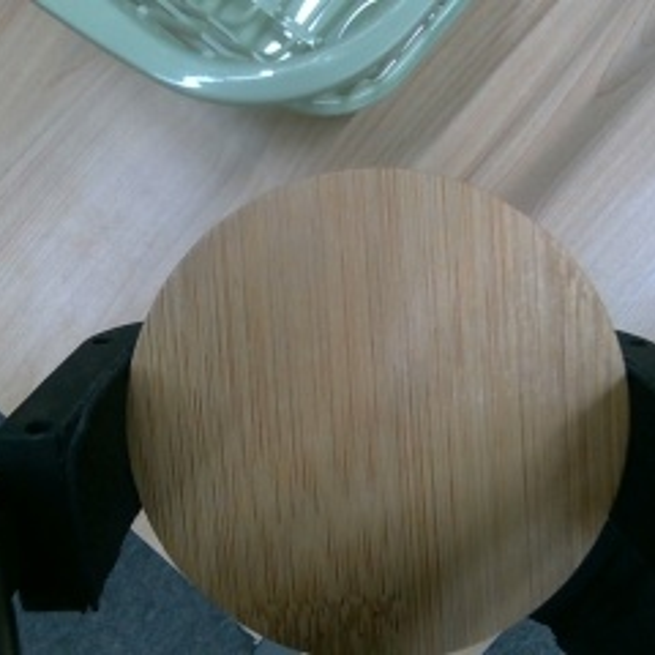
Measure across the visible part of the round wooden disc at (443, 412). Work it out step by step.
Physical size ≈ 6.1 cm
Opposite edges: (129, 412), (626, 412)
Apparent size = 626 - 129 = 497 px
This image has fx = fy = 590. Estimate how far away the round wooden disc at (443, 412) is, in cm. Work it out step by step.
Distance from the camera = focal length * physical size / apparent size = 590 * 6.1 / 497 = 7.2 cm
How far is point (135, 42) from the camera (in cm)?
17.7
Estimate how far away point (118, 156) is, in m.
0.312
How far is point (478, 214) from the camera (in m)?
0.069
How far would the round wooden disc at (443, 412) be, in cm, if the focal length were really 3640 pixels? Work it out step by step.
Distance from the camera = focal length * physical size / apparent size = 3640 * 6.1 / 497 = 44.7 cm
